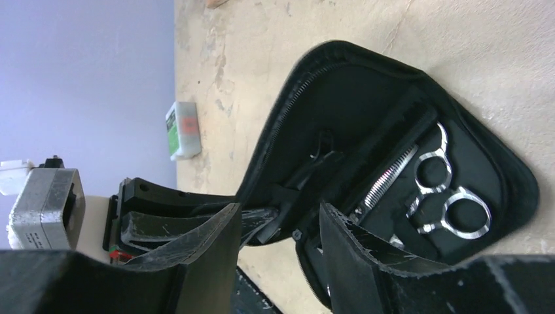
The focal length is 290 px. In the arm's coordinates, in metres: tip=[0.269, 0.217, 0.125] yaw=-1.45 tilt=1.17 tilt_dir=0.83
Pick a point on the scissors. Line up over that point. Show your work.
Scissors: at (461, 193)
Going straight down, the gripper lands at: (400, 193)
Gap right in the image ≈ 0.041 m
Gap up in the image ≈ 0.006 m
Image right, in the arm's axes = (cos(yaw), sin(yaw)) = (cos(-1.45), sin(-1.45)) = (0.121, -0.993)
Image up, in the arm's axes = (-sin(yaw), cos(yaw)) = (0.993, 0.121)
Move = gap right * image right + gap up * image up = 0.041 * (0.121, -0.993) + 0.006 * (0.993, 0.121) = (0.011, -0.040) m
Target = tip + move = (0.269, 0.217) + (0.011, -0.040) = (0.280, 0.177) m
Length of the move = sqrt(0.011^2 + (-0.040)^2) = 0.041 m
Already lined up (within 0.02 m)? 0.041 >= 0.02, so no
